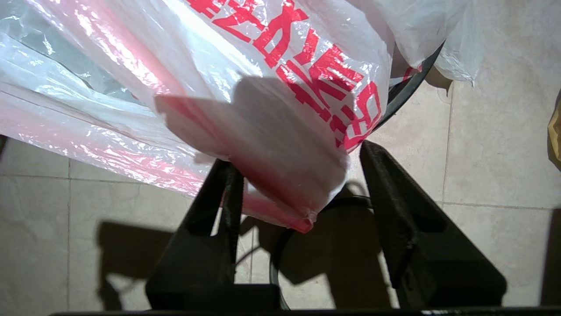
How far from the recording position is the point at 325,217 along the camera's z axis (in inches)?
18.00

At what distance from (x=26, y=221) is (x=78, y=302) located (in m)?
0.16

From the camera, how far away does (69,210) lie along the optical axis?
0.47 m

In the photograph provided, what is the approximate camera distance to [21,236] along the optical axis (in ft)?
1.54

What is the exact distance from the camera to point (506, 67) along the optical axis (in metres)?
0.44

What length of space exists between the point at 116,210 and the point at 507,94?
0.66 meters

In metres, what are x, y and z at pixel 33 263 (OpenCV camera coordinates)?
(-0.416, 0.172, 0.472)

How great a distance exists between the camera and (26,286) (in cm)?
47.5

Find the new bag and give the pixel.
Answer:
(307,57)

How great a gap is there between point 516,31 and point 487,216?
0.29 metres

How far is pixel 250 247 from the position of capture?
0.46 m

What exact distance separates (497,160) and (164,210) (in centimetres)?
54.3

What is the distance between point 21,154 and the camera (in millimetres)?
460

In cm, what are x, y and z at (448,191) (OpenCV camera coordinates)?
(26.9, 4.9, 45.1)

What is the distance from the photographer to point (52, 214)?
466mm
